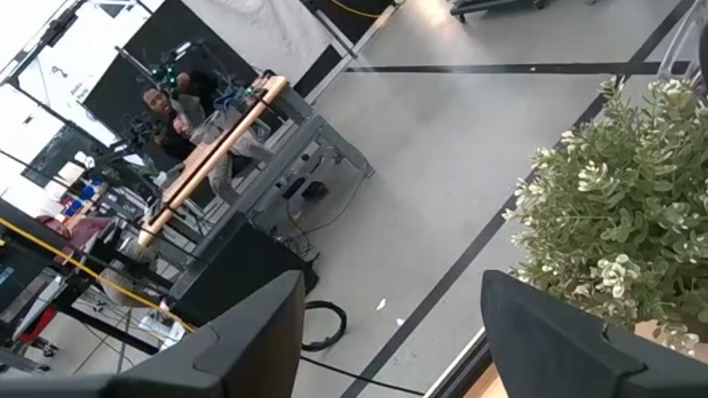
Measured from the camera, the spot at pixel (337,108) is 4.41 m away.
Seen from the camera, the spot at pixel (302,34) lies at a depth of 4.69 m.
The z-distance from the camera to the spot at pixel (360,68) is 4.74 m.
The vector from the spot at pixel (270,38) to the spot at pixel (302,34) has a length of 0.35 m.
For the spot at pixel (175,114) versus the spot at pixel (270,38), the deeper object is the spot at pixel (270,38).
